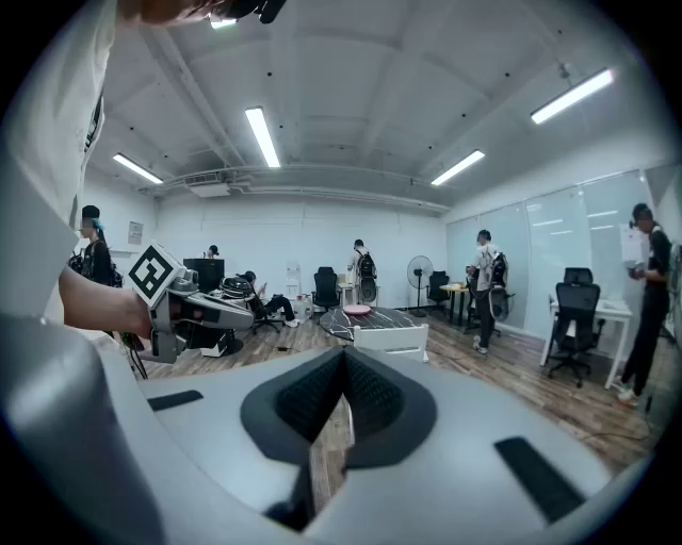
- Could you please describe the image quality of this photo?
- Wide fisheye view with dark corners
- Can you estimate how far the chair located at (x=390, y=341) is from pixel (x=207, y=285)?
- Close to 2.06 metres.
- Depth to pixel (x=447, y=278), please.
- Somewhere near 3.67 metres.
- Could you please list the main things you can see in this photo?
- There are several people, office chairs, desks, a standing fan, ceiling lights and a gripper in the foreground.
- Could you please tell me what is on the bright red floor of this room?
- The floor is actually brown and wood-patterned rather than bright red, and chairs, desks and people are on it.
